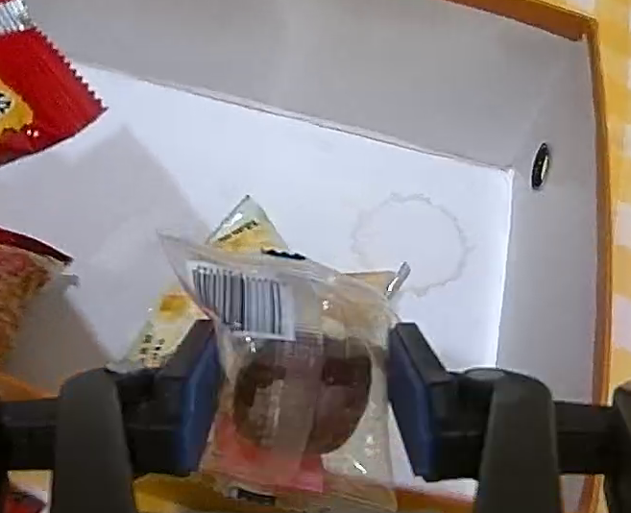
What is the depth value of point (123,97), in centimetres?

37.1

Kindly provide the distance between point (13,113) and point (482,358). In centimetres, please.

24.1

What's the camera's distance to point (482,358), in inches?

12.8

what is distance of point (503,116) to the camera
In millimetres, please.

342

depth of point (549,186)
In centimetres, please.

30.8

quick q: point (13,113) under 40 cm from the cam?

yes

